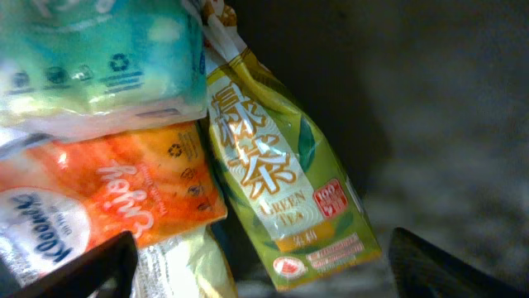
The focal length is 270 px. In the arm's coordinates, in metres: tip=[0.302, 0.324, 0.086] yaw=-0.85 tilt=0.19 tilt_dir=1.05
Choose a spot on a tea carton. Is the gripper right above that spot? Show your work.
Tea carton: pixel (284, 190)
Going straight down, the gripper lands at: (266, 213)
Error right in the image ≈ 0.007 m
Error up in the image ≈ 0.011 m
Image right, in the arm's axes = (cos(yaw), sin(yaw)) = (cos(-0.85), sin(-0.85)) = (0.660, -0.751)
Image up, in the arm's axes = (-sin(yaw), cos(yaw)) = (0.751, 0.660)
Move = error right × image right + error up × image up = 0.007 × (0.660, -0.751) + 0.011 × (0.751, 0.660) = (0.013, 0.002) m
Goal = tip + move = (0.302, 0.324) + (0.013, 0.002) = (0.315, 0.326) m
Length of the move = √(0.013² + 0.002²) = 0.013 m
Lined up (within 0.02 m)? 0.013 < 0.02, so yes
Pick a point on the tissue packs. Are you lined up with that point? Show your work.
Tissue packs: pixel (107, 194)
Going straight down, the gripper lands at: (266, 213)
Error right in the image ≈ -0.070 m
Error up in the image ≈ 0.007 m
Image right, in the arm's axes = (cos(yaw), sin(yaw)) = (cos(-0.85), sin(-0.85)) = (0.660, -0.751)
Image up, in the arm's axes = (-sin(yaw), cos(yaw)) = (0.751, 0.660)
Move = error right × image right + error up × image up = -0.070 × (0.660, -0.751) + 0.007 × (0.751, 0.660) = (-0.041, 0.057) m
Goal = tip + move = (0.302, 0.324) + (-0.041, 0.057) = (0.261, 0.381) m
Length of the move = √((-0.041)² + 0.057²) = 0.070 m
Lined up (within 0.02 m)? 0.070 ≥ 0.02, so no
